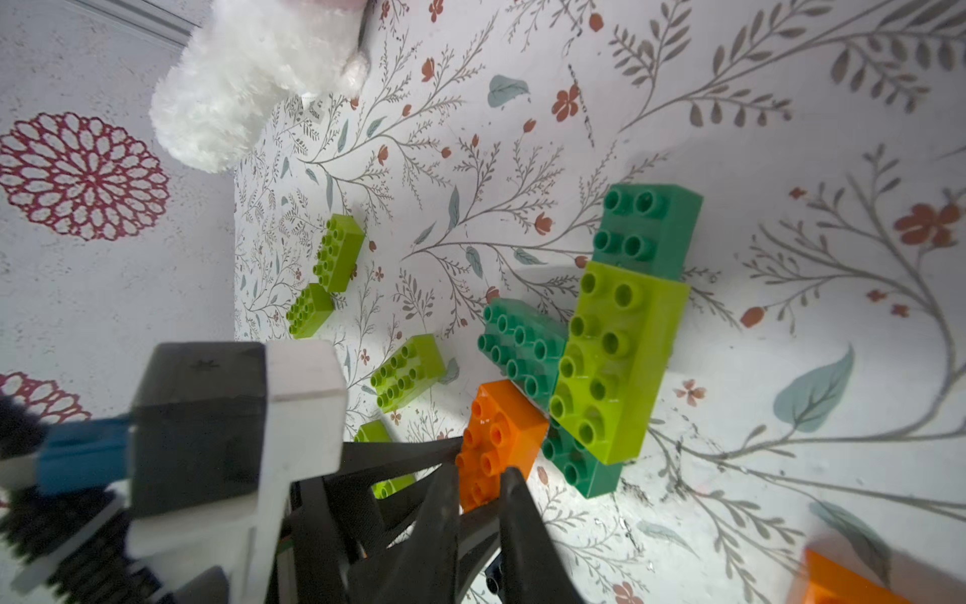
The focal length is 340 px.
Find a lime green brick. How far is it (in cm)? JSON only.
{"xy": [625, 319], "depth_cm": 11.7}
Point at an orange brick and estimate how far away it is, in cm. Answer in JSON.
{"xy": [504, 433], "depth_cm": 15.3}
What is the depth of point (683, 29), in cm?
14.7
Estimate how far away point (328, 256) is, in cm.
32.3
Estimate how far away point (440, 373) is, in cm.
24.3
